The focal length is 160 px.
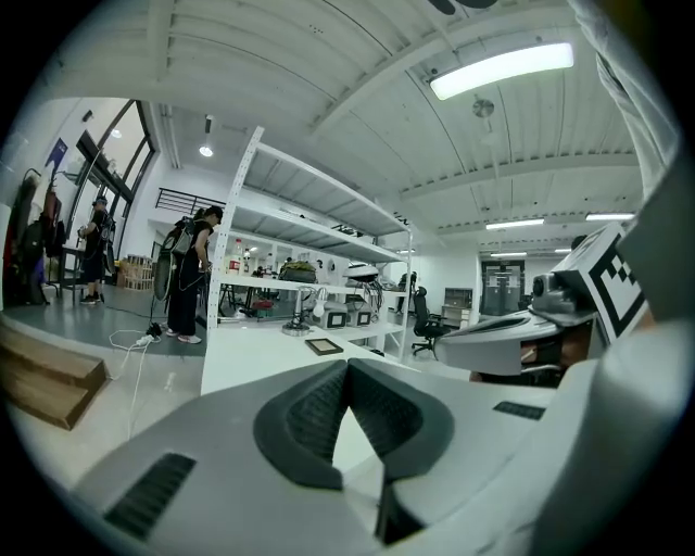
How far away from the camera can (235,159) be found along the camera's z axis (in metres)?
3.616

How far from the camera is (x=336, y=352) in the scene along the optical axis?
0.600m

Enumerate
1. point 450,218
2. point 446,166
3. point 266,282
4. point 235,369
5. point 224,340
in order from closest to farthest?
point 235,369 → point 224,340 → point 266,282 → point 446,166 → point 450,218

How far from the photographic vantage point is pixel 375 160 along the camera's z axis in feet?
6.759

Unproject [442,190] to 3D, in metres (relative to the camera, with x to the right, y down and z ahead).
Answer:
(1.545, -1.366, 2.225)

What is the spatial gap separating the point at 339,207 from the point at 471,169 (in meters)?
2.122

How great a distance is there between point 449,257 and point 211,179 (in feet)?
27.598

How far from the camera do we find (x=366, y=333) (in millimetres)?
1433

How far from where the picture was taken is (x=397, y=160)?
1.997 m

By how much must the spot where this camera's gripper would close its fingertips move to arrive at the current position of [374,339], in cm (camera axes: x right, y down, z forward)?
(39.8, 86.4, 213.8)

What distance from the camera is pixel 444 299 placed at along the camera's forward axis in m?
4.704

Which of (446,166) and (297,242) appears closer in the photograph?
(297,242)

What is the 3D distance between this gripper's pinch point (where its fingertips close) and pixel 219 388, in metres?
0.393

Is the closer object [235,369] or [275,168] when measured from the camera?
[235,369]

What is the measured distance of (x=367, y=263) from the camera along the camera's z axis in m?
2.342

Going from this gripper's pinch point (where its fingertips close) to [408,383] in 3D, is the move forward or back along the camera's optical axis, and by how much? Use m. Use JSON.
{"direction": "back", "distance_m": 0.049}

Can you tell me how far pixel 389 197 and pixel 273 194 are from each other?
202.9 centimetres

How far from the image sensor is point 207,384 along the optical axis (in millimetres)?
268

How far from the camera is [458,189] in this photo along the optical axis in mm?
2338

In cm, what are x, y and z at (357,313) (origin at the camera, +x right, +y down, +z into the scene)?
(11.6, 36.8, 157.0)

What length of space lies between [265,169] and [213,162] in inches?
201.21

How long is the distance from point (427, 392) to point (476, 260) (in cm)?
578.5

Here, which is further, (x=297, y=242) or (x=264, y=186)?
(x=297, y=242)

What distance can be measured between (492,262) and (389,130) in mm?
6383

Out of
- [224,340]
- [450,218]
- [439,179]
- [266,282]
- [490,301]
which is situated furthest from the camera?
[490,301]

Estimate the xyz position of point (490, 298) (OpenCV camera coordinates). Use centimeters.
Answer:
(553.7, 85.9, 505.8)

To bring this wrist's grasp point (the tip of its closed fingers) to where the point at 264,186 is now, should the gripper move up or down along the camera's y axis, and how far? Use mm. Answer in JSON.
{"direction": "up", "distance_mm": 841}
